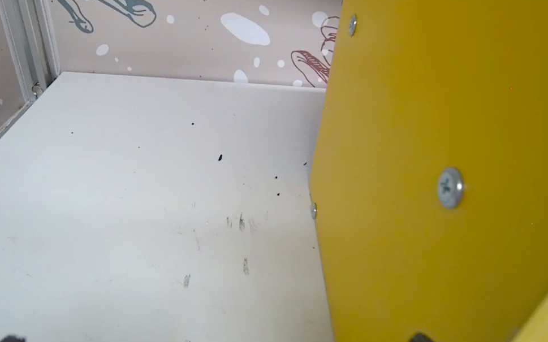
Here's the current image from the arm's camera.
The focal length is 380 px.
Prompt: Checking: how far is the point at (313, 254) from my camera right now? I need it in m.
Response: Estimated at 0.276 m.

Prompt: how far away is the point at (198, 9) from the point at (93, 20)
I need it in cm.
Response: Roughly 13.6 cm.

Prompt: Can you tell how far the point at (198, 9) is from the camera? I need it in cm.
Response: The point at (198, 9) sits about 44.4 cm away.

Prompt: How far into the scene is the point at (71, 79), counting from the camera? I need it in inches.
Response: 16.5 in.

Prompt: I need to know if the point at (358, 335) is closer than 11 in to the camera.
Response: yes

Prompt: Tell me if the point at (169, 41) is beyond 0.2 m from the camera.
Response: yes

